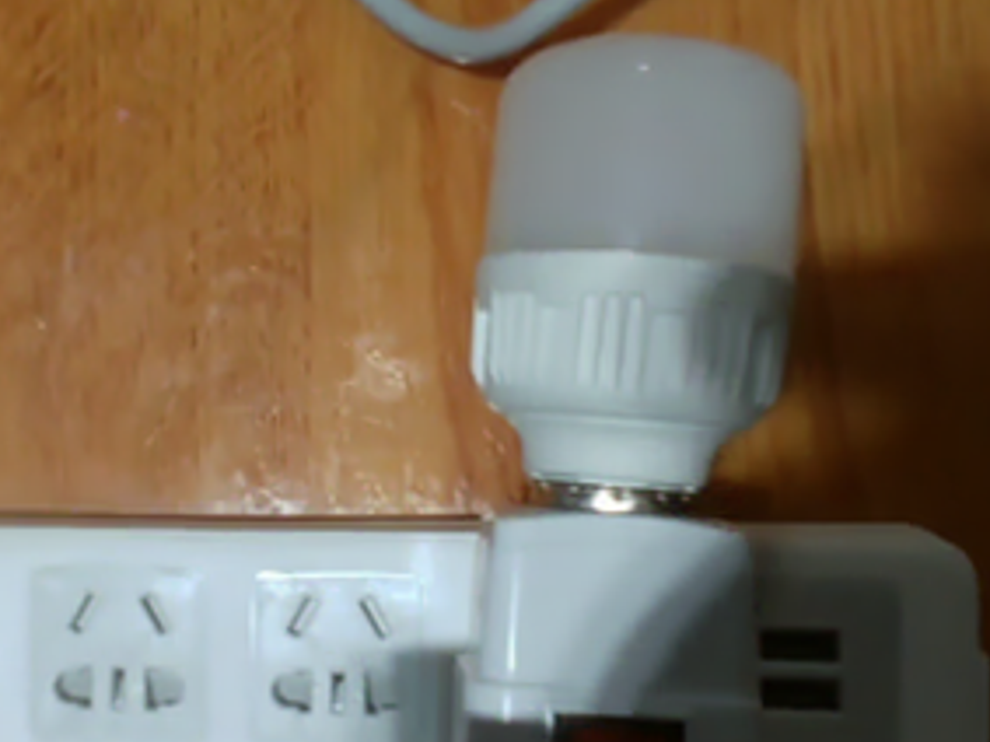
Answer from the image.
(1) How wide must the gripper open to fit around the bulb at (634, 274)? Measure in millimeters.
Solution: ~45 millimeters
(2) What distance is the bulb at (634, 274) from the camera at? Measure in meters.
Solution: ~0.228 meters
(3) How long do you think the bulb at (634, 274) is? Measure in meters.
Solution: ~0.065 meters
